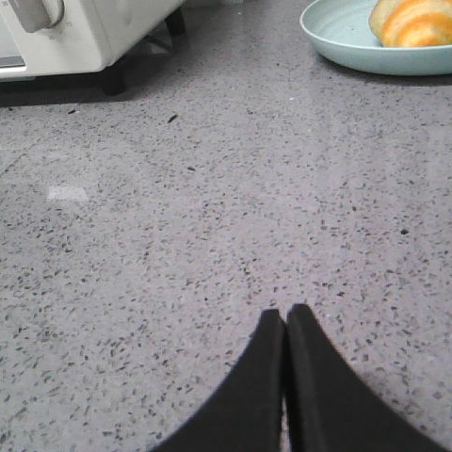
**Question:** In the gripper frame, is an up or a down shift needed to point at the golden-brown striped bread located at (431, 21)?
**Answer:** up

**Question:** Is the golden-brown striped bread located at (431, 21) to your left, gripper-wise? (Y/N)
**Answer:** N.

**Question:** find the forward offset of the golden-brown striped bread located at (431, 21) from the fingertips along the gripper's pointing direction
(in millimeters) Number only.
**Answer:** 229

